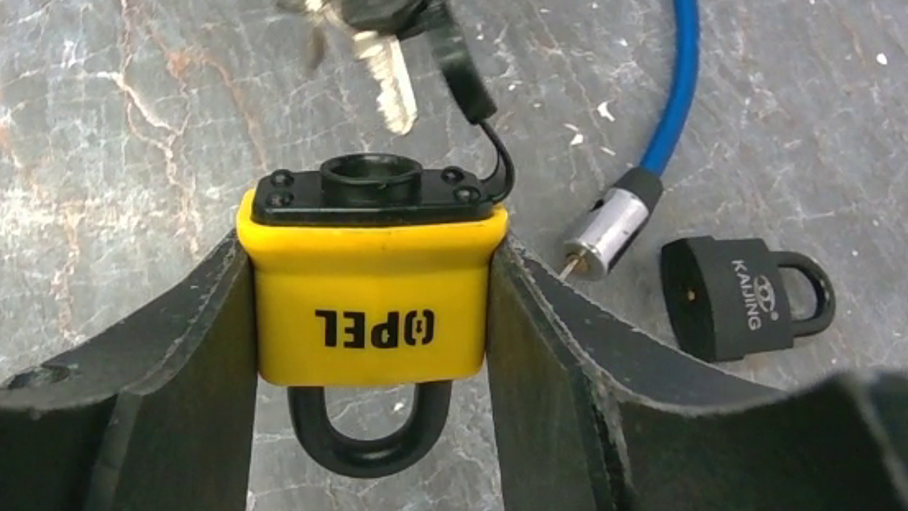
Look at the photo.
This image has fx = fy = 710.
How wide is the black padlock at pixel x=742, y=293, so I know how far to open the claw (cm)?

About 5.2 cm

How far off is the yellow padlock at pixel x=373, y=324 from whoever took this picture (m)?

About 0.128 m

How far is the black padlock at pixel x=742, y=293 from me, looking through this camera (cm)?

About 31.9 cm

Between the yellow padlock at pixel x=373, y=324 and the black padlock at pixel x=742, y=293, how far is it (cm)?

About 25.3 cm

